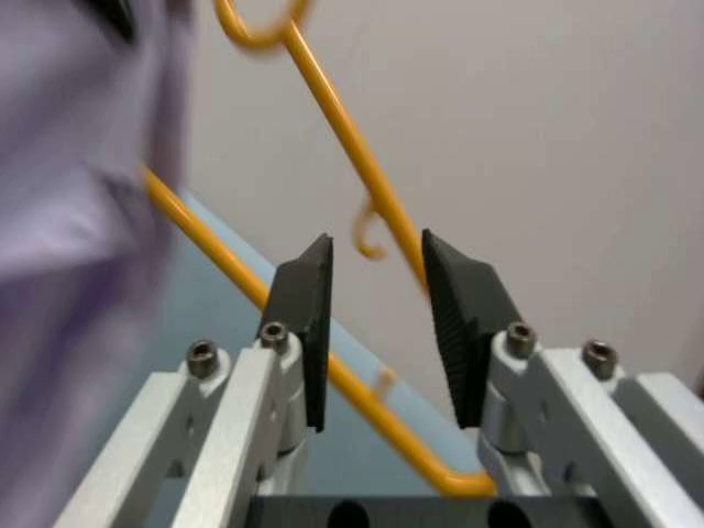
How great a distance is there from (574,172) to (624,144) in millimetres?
82

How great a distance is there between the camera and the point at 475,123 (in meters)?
0.607

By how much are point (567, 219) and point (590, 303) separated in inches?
4.46

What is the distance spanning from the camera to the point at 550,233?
0.597 m

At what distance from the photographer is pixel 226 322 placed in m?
0.599

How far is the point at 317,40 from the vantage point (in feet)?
2.066

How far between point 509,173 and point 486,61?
0.484 feet

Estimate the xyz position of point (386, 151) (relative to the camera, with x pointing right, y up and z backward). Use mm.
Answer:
(66, 150, -625)

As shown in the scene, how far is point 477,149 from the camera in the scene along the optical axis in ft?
1.994

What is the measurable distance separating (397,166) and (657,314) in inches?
18.47

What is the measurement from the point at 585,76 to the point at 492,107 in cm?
15.2

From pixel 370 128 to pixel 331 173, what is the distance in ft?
0.293

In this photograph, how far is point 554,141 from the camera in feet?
1.943

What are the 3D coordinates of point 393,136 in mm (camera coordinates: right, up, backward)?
(77, 168, -622)

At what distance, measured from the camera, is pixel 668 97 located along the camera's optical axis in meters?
0.566

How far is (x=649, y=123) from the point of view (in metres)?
0.571

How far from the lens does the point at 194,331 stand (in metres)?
0.605

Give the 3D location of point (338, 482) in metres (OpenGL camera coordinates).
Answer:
(-0.017, -0.254, -0.556)
